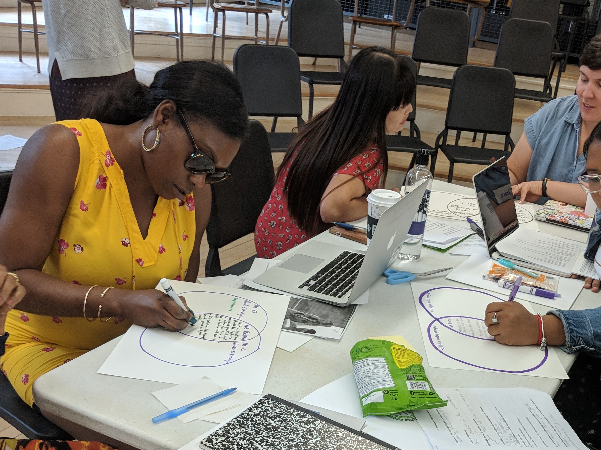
true length of the clear water bottle at [422, 207] (feet)	0.8
the clear water bottle at [422, 207] width across (feet)	0.2
nearer item, the white chart paper at [206, 342] vs the clear water bottle at [422, 207]	white chart paper
the green snack chip bag at [391, 378] span across (feet)	0.5
